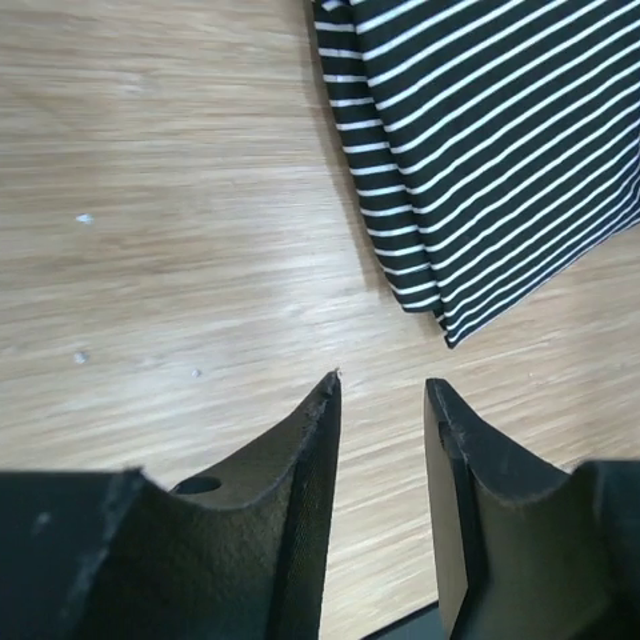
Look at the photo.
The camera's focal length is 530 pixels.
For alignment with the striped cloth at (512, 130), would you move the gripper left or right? right
